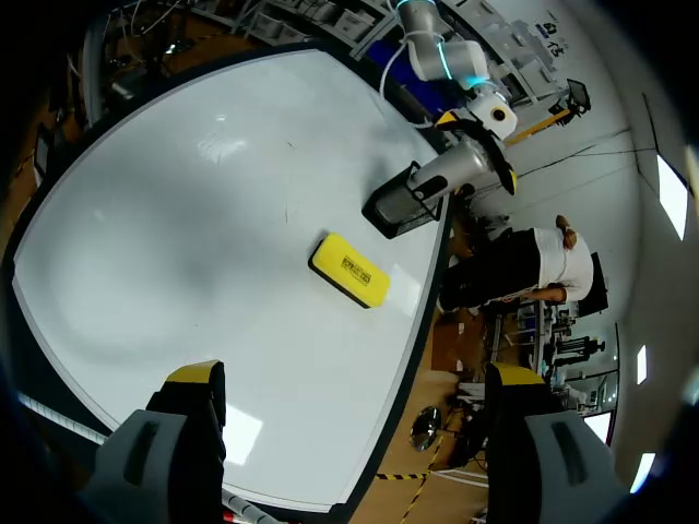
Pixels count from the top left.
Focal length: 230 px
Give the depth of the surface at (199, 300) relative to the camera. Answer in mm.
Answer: 196 millimeters
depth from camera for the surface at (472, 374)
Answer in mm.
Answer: 1771 millimeters
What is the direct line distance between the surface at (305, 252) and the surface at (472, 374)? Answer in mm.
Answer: 2137 millimeters
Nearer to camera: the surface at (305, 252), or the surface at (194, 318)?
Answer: the surface at (194, 318)
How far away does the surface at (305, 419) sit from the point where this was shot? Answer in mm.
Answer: 225 millimeters
